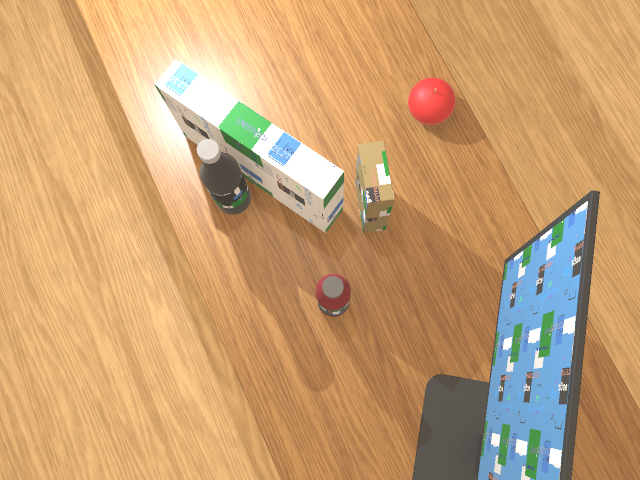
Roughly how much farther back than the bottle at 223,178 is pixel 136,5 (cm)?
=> 24.8
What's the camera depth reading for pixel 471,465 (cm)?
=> 102.1
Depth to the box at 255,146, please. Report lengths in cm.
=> 94.3
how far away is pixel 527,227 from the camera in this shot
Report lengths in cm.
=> 111.2
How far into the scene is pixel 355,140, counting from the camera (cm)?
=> 115.4
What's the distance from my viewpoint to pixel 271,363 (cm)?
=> 107.3
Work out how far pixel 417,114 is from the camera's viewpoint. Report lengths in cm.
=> 111.3
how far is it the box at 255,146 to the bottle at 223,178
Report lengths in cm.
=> 7.3
